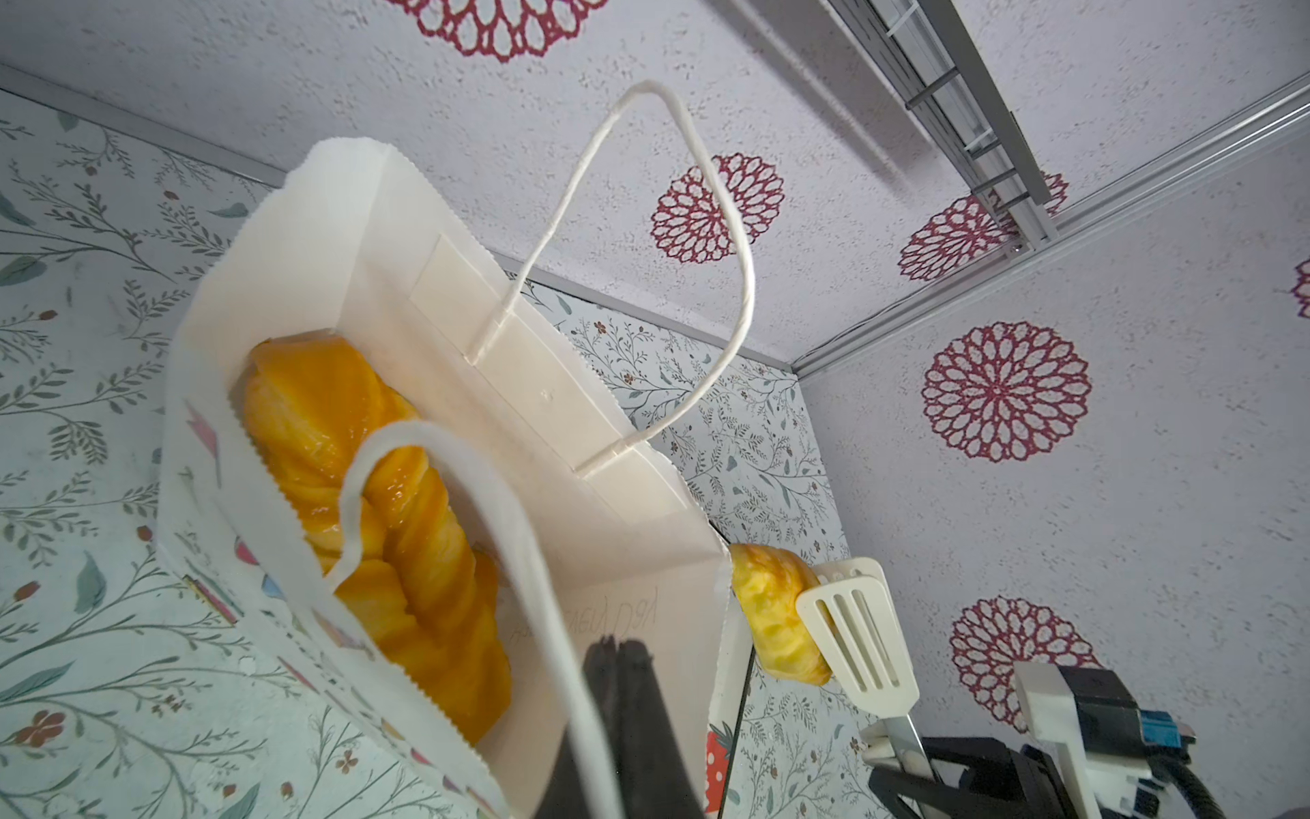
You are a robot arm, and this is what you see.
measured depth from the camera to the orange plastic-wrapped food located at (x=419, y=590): 24.8 cm
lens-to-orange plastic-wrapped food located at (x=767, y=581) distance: 30.1 cm
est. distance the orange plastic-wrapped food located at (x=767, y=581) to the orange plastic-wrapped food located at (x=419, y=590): 21.3 cm
